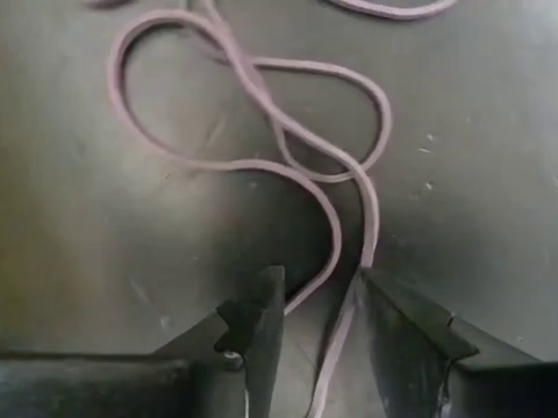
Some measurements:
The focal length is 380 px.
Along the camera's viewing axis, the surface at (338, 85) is 0.093 meters out.
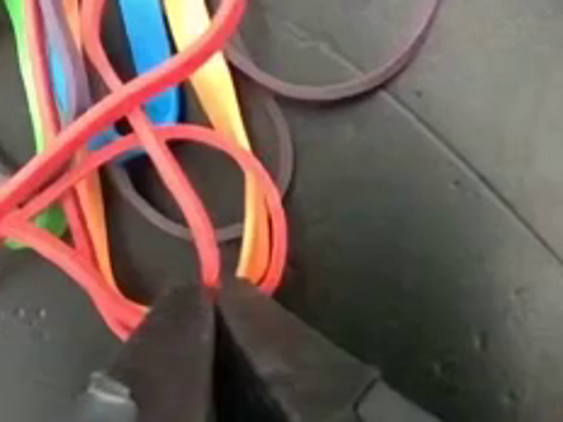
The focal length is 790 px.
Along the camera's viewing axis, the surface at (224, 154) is 0.122 meters out.
